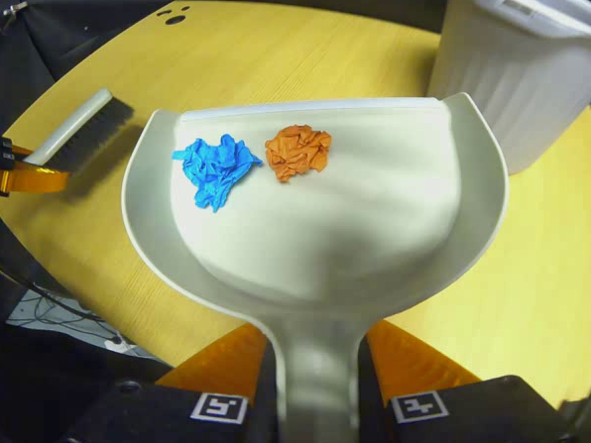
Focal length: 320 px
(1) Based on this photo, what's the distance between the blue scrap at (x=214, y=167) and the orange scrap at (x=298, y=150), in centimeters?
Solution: Just about 5.2 cm.
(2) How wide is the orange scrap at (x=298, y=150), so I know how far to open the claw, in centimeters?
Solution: About 4.0 cm.
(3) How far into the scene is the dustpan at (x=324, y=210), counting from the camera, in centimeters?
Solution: I'd say 17.1 cm.
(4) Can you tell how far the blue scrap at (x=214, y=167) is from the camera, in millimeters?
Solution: Somewhere near 183 mm.
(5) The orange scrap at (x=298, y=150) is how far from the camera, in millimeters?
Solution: It's about 183 mm away.
